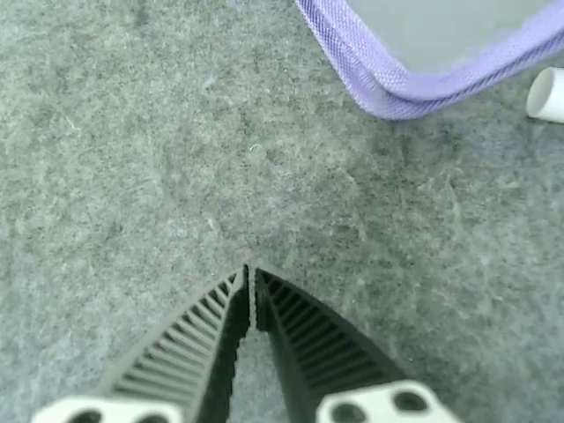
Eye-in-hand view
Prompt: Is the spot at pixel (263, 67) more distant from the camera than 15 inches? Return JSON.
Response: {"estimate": false}

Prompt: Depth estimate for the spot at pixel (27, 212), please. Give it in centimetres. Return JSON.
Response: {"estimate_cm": 16.7}

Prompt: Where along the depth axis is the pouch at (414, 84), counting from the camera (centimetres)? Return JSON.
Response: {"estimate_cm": 14.8}

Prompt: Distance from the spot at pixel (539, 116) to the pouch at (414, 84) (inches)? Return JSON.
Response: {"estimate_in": 2.2}

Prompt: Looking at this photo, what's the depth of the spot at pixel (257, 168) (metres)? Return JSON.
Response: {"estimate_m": 0.166}

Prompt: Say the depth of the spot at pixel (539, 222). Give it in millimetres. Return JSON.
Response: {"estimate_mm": 154}

